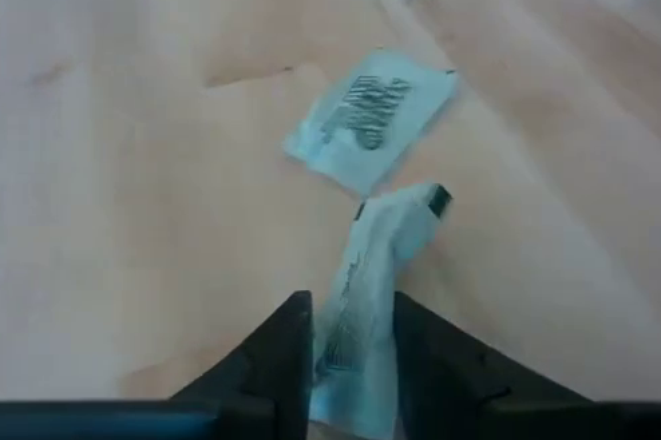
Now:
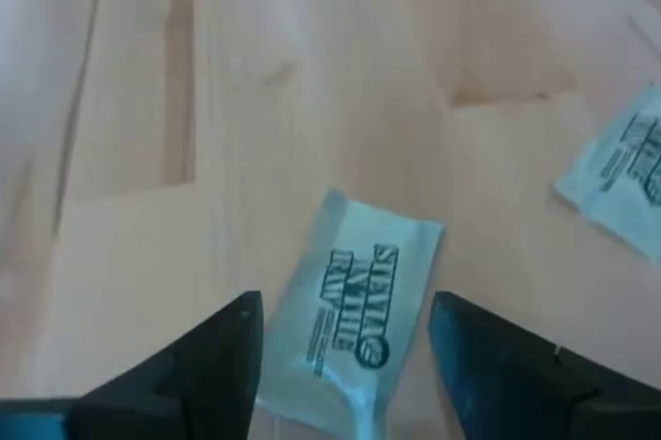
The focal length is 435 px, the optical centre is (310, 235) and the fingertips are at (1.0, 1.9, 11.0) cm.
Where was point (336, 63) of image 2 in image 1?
[107, 59]
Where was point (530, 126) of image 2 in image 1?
[272, 96]
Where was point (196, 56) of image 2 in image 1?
out of view
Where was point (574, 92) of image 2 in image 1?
[316, 62]
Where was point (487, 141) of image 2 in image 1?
[233, 113]
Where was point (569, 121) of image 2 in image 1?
[308, 87]
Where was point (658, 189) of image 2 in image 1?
[370, 136]
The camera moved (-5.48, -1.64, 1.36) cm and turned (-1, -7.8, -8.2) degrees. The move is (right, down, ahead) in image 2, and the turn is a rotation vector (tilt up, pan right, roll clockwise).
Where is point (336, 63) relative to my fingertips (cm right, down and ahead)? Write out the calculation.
Same point in image 1: (107, 59)
Lens distortion: small
With the camera's turn undone = (107, 59) rotated by (1, 7.8, 8.2) degrees = (200, 37)
Shift in x = 200 - 336 = -136 px
Pixels from centre = 200 - 310 = -110 px
Depth = (focal length * move right - pixels from centre * move ahead) / shift = (435 * (-5.48) - (-110) * 1.36) / (-136) = (-2383.8 - (-149.6)) / (-136) = -2234.2 / (-136) = 16.4 cm
Right of the camera = (x - centre x) * depth / focal length = (336 - 310) * 16.4 / 435 = 1.0 cm
Down from the camera = (y - centre y) * depth / focal length = (63 - 235) * 16.4 / 435 = -6.5 cm
From the fingertips = (right, down, depth) - fingertips = (1.0, -6.5, 16.4) - (1.0, 1.9, 11.0) = (0.0, -8.4, 5.4) cm
Between the fingers? no
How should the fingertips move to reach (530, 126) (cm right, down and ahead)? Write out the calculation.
Same point in image 1: (272, 96)
Lens distortion: small
With the camera's turn undone = (272, 96) rotated by (1, 7.8, 8.2) degrees = (352, 88)
Shift in x = 352 - 530 = -178 px
Pixels from centre = 352 - 310 = 42 px
Depth = (focal length * move right - pixels from centre * move ahead) / shift = (435 * (-5.48) - 42 * 1.36) / (-178) = (-2383.8 - 57.12) / (-178) = -2440.92 / (-178) = 13.7 cm
Right of the camera = (x - centre x) * depth / focal length = (530 - 310) * 13.7 / 435 = 6.9 cm
Down from the camera = (y - centre y) * depth / focal length = (126 - 235) * 13.7 / 435 = -3.4 cm
From the fingertips = (right, down, depth) - fingertips = (6.9, -3.4, 13.7) - (1.0, 1.9, 11.0) = (5.9, -5.3, 2.7) cm
Between the fingers? no
